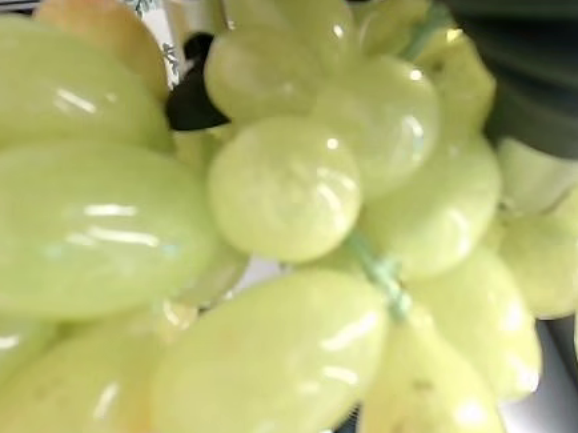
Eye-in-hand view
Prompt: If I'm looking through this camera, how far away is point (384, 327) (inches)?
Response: It's about 2.6 in away.

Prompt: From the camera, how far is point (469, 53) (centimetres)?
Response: Depth: 7.4 cm.

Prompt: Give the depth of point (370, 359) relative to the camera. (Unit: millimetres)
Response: Depth: 64 mm.

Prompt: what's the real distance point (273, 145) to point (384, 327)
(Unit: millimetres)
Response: That's roughly 34 mm.

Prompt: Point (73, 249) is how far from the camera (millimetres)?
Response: Approximately 59 mm.

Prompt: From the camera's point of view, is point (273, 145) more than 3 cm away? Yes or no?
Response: yes

